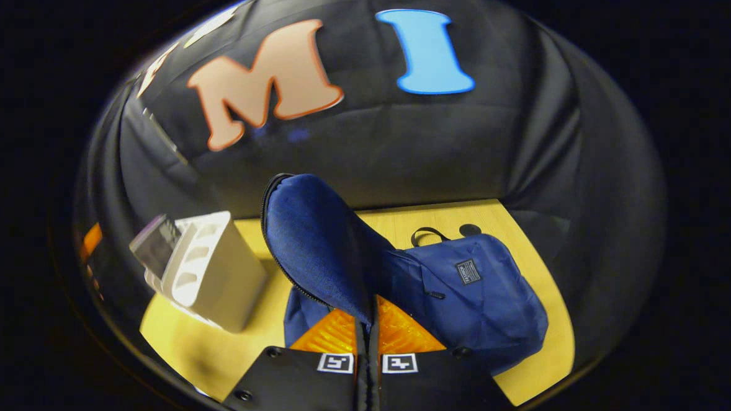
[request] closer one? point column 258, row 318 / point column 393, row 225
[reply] Point column 258, row 318.
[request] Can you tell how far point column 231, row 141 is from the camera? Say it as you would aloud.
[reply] Forty-one centimetres.
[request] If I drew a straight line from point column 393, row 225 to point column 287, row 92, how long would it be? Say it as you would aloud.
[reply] Forty-five centimetres.
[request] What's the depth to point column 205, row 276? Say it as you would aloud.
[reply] Twenty-three centimetres.
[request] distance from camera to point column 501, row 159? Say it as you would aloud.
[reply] Forty-two centimetres.
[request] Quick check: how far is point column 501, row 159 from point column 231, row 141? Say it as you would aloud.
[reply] Sixty-nine centimetres.
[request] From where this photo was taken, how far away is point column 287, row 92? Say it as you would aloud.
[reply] Thirty-four centimetres.
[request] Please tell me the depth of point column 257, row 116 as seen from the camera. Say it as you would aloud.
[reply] Thirty-seven centimetres.
